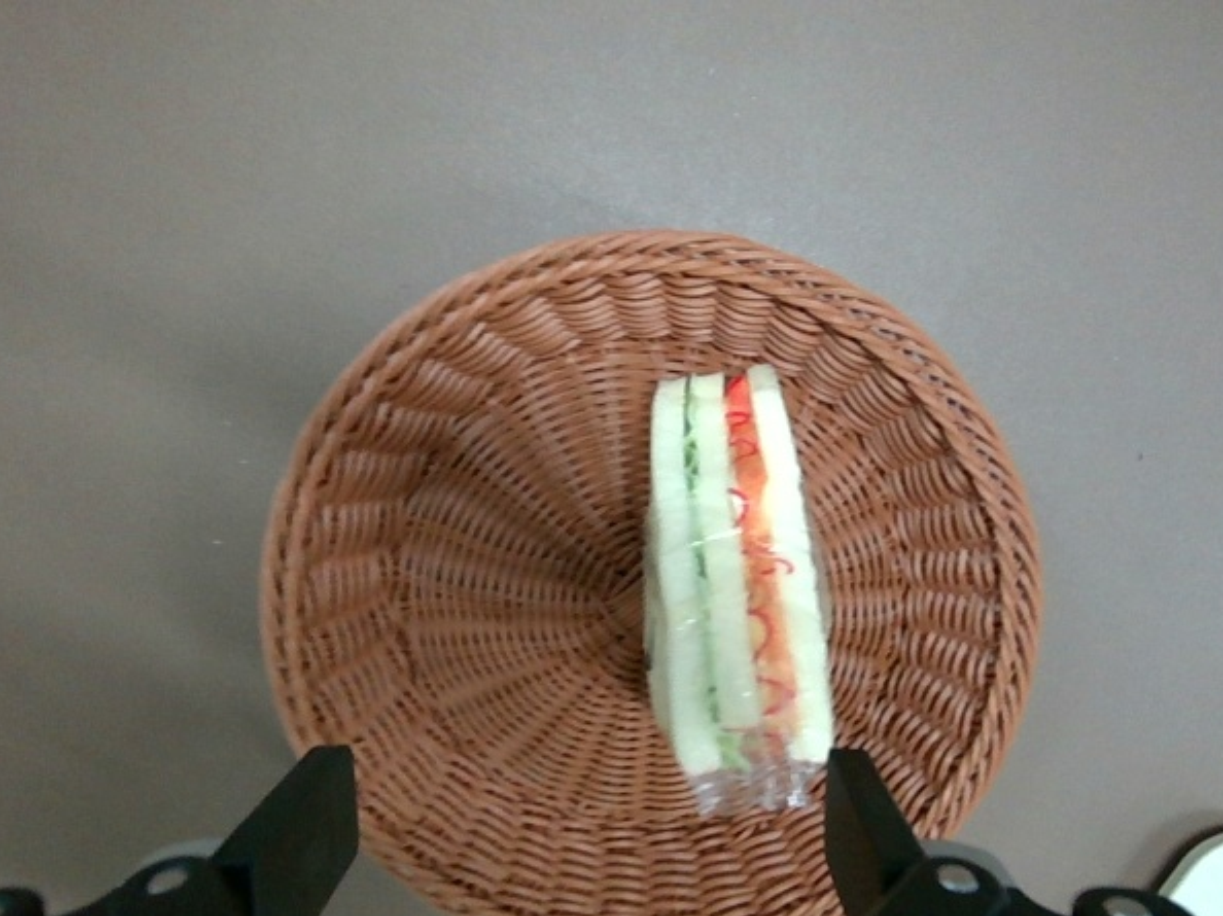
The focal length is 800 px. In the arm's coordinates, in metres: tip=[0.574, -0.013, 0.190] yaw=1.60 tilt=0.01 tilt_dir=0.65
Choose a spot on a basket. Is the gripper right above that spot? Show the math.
Basket: pixel (451, 567)
Going straight down, the gripper lands at: (621, 559)
Offset right in the image ≈ -0.072 m
Offset up in the image ≈ -0.004 m
Image right, in the arm's axes = (cos(yaw), sin(yaw)) = (cos(1.60), sin(1.60)) = (-0.029, 1.000)
Image up, in the arm's axes = (-sin(yaw), cos(yaw)) = (-1.000, -0.029)
Move = offset right * image right + offset up * image up = -0.072 * (-0.029, 1.000) + (-0.004) * (-1.000, -0.029) = (0.006, -0.072) m
Goal = tip + move = (0.574, -0.013) + (0.006, -0.072) = (0.580, -0.085) m
Distance to move = sqrt(0.006^2 + (-0.072)^2) = 0.072 m
Lined up (within 0.02 m)? 0.072 >= 0.02, so no
